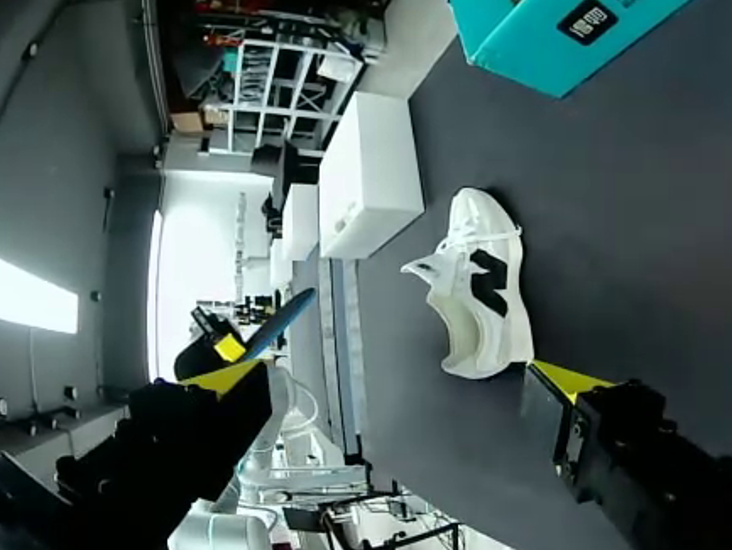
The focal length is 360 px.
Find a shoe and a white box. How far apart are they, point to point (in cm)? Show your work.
Shoe: at (470, 273), depth ≈ 47.3 cm
White box: at (369, 176), depth ≈ 72.2 cm
Difference across the image ≈ 23.4 cm
Depth difference = 72.2 - 47.3 = 24.9 cm
Straight-line distance = √(difference across the image² + depth difference²) = √(23.4² + 24.9²) = 34.2 cm
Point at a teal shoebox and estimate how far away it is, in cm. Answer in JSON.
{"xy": [558, 24], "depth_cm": 29.2}
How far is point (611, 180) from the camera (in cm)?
35.6
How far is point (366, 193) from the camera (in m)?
0.704
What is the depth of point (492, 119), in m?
0.557
